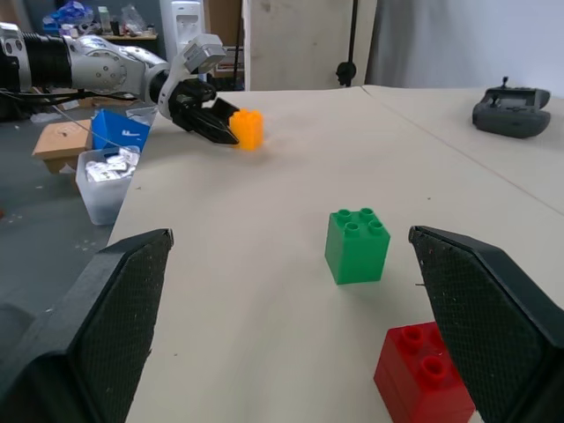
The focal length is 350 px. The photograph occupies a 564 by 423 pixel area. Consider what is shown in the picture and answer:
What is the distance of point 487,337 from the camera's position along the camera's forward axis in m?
0.069

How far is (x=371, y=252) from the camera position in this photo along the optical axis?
221 mm

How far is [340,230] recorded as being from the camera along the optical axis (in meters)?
0.222

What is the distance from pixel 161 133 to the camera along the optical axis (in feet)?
1.518

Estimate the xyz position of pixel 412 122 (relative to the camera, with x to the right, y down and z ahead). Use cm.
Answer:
(21.3, -13.7, 53.8)

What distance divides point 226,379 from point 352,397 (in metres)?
0.062

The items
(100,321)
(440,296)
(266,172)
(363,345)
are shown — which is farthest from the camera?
(266,172)

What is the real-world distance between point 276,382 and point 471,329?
4.76 inches

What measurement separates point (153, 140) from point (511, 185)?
416 millimetres

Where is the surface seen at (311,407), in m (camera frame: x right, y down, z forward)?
(0.016, 0.093, 0.160)

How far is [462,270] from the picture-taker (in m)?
0.078

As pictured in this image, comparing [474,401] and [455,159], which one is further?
[455,159]

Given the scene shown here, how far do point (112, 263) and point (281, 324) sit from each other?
144 mm

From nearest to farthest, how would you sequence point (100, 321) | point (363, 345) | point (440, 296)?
point (100, 321) < point (440, 296) < point (363, 345)

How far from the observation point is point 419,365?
0.450 ft

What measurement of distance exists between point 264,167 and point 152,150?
0.141 meters

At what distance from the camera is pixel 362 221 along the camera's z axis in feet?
0.758

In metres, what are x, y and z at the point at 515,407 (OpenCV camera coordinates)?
(0.044, 0.036, 0.062)

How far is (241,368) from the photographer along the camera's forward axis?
0.580ft

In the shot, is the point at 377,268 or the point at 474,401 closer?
the point at 474,401

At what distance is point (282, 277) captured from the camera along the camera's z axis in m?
0.236

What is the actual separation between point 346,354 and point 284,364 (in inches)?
1.35

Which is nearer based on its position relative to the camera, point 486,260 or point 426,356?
point 486,260
